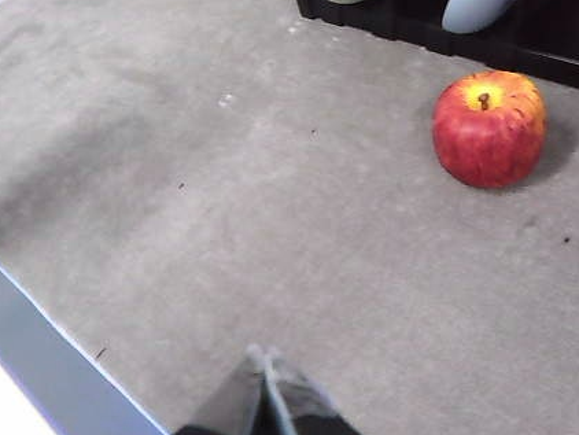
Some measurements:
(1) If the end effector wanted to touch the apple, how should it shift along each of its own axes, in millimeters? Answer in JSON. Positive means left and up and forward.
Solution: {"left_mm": -141, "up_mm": 11, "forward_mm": 275}
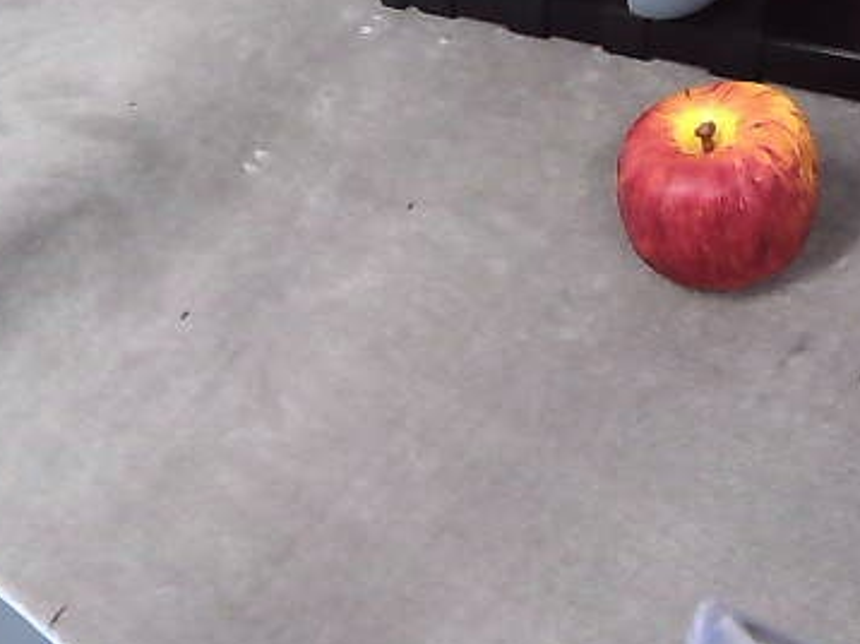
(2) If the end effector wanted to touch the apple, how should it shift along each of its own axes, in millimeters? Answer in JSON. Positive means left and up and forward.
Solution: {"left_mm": -138, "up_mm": 20, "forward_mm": 273}
